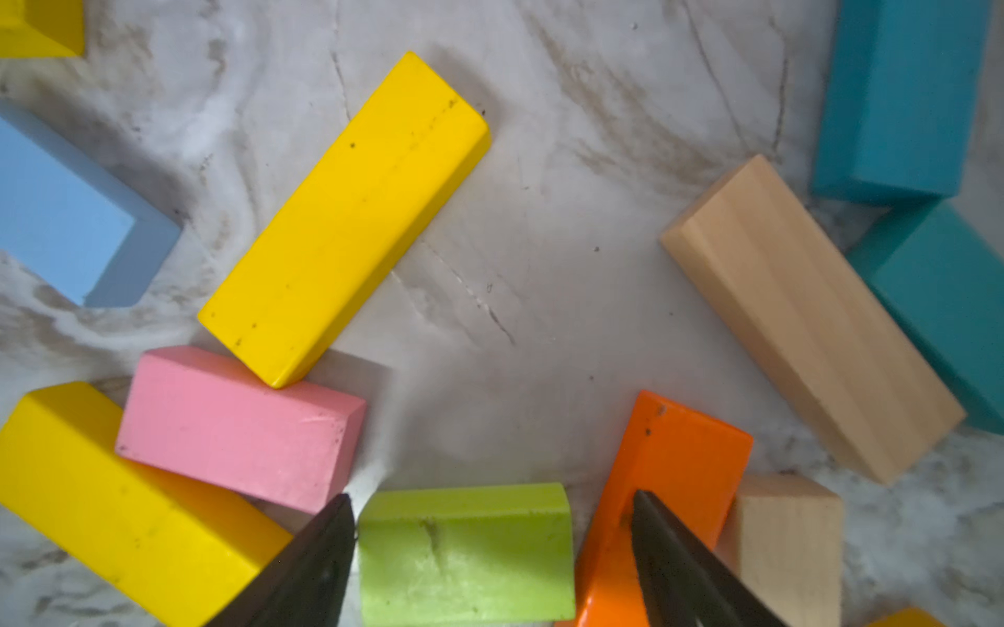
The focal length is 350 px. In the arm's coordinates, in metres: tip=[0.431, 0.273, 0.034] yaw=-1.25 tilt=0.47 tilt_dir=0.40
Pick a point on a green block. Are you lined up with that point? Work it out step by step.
Green block: at (465, 554)
Spot straight below the gripper: (497, 501)
Offset right in the picture ≈ -0.009 m
Offset up in the picture ≈ -0.014 m
Picture right, in the arm's axes = (cos(yaw), sin(yaw)) = (cos(-1.25), sin(-1.25)) = (0.315, -0.949)
Picture up, in the arm's axes = (-sin(yaw), cos(yaw)) = (0.949, 0.315)
Move = offset right × picture right + offset up × picture up = -0.009 × (0.315, -0.949) + (-0.014) × (0.949, 0.315) = (-0.016, 0.004) m
New position = tip + move = (0.431, 0.273) + (-0.016, 0.004) = (0.415, 0.277) m
Length of the move = √((-0.016)² + 0.004²) = 0.016 m
Lined up (within 0.02 m)? 0.016 < 0.02, so yes
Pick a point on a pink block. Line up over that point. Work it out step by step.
Pink block: at (259, 440)
Spot straight below the gripper: (497, 501)
Offset right in the picture ≈ -0.066 m
Offset up in the picture ≈ 0.017 m
Picture right, in the arm's axes = (cos(yaw), sin(yaw)) = (cos(-1.25), sin(-1.25)) = (0.315, -0.949)
Picture up, in the arm's axes = (-sin(yaw), cos(yaw)) = (0.949, 0.315)
Move = offset right × picture right + offset up × picture up = -0.066 × (0.315, -0.949) + 0.017 × (0.949, 0.315) = (-0.005, 0.068) m
New position = tip + move = (0.431, 0.273) + (-0.005, 0.068) = (0.426, 0.341) m
Length of the move = √((-0.005)² + 0.068²) = 0.068 m
Lined up to begin with (within 0.02 m)? 0.068 ≥ 0.02, so no
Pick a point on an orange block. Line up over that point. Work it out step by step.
Orange block: at (681, 455)
Spot straight below the gripper: (497, 501)
Offset right in the picture ≈ 0.051 m
Offset up in the picture ≈ 0.014 m
Picture right, in the arm's axes = (cos(yaw), sin(yaw)) = (cos(-1.25), sin(-1.25)) = (0.315, -0.949)
Picture up, in the arm's axes = (-sin(yaw), cos(yaw)) = (0.949, 0.315)
Move = offset right × picture right + offset up × picture up = 0.051 × (0.315, -0.949) + 0.014 × (0.949, 0.315) = (0.029, -0.044) m
New position = tip + move = (0.431, 0.273) + (0.029, -0.044) = (0.460, 0.229) m
Length of the move = √(0.029² + (-0.044)²) = 0.053 m
Lined up to begin with (within 0.02 m)? 0.053 ≥ 0.02, so no
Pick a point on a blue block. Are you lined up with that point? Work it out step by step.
Blue block: at (81, 229)
Spot straight below the gripper: (497, 501)
Offset right in the picture ≈ -0.113 m
Offset up in the picture ≈ 0.070 m
Picture right, in the arm's axes = (cos(yaw), sin(yaw)) = (cos(-1.25), sin(-1.25)) = (0.315, -0.949)
Picture up, in the arm's axes = (-sin(yaw), cos(yaw)) = (0.949, 0.315)
Move = offset right × picture right + offset up × picture up = -0.113 × (0.315, -0.949) + 0.070 × (0.949, 0.315) = (0.031, 0.129) m
New position = tip + move = (0.431, 0.273) + (0.031, 0.129) = (0.462, 0.402) m
Length of the move = √(0.031² + 0.129²) = 0.133 m
Lined up (within 0.02 m)? 0.133 ≥ 0.02, so no
